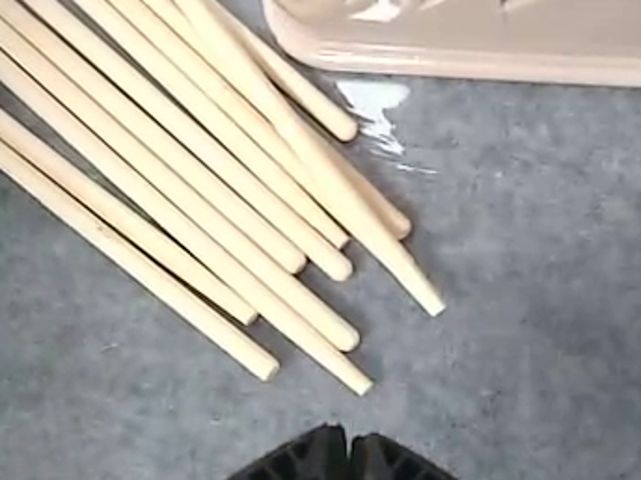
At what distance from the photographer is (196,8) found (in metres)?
0.214

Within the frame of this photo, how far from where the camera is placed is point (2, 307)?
0.216 meters

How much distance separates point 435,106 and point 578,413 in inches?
3.14

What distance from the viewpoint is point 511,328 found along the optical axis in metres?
0.187

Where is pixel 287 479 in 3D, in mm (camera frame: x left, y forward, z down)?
(5, 125, 36)

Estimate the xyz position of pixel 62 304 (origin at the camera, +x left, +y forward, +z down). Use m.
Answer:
(0.062, 0.213, 0.016)

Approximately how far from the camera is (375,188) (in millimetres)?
199

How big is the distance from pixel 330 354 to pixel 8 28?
11.8cm

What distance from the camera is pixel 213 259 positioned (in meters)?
0.203

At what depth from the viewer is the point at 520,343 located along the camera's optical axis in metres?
0.186

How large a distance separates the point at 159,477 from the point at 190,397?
0.065 feet

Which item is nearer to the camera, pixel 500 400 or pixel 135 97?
pixel 500 400

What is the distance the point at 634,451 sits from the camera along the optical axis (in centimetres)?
17.5

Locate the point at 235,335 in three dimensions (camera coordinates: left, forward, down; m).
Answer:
(0.020, 0.198, 0.022)

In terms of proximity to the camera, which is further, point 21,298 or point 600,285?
point 21,298

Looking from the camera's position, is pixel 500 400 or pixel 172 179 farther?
pixel 172 179

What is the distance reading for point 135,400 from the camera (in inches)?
8.00

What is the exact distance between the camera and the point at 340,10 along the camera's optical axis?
18.4 cm

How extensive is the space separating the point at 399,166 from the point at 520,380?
5.8 centimetres

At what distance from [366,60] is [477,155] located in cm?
3.4

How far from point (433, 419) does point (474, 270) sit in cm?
3.6
